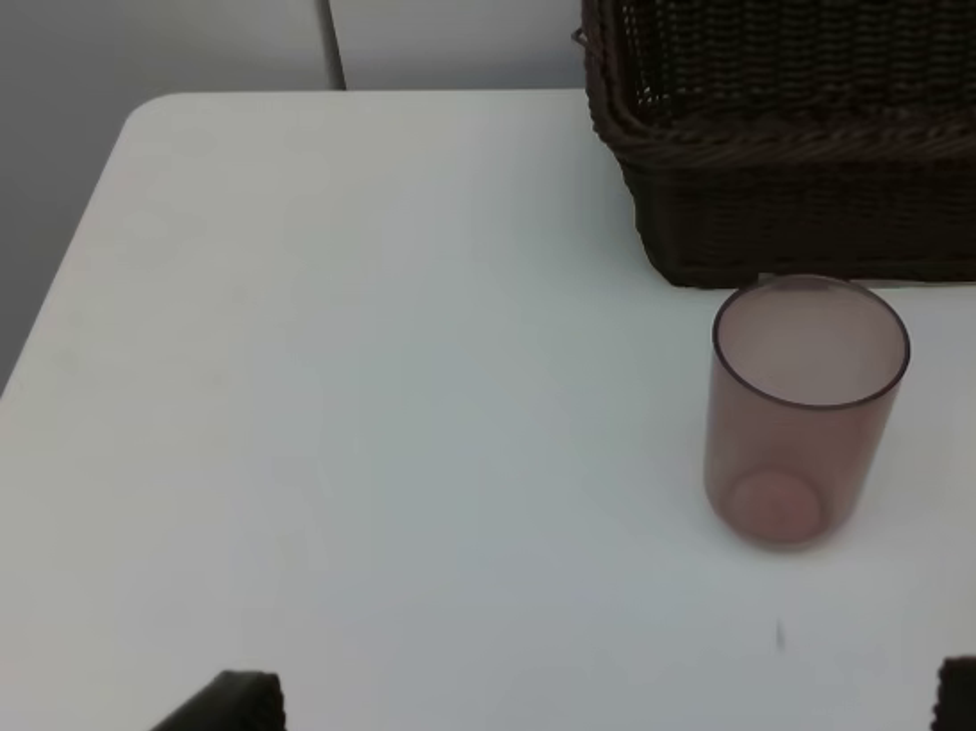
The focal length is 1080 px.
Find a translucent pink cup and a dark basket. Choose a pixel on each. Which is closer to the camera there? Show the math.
Translucent pink cup: pixel (810, 348), depth ≈ 40.6 cm
Dark basket: pixel (950, 141), depth ≈ 45.1 cm
Comparison: 40.6 < 45.1
Answer: translucent pink cup
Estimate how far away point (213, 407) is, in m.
0.488
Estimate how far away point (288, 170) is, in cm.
59.7
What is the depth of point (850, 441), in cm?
37.7
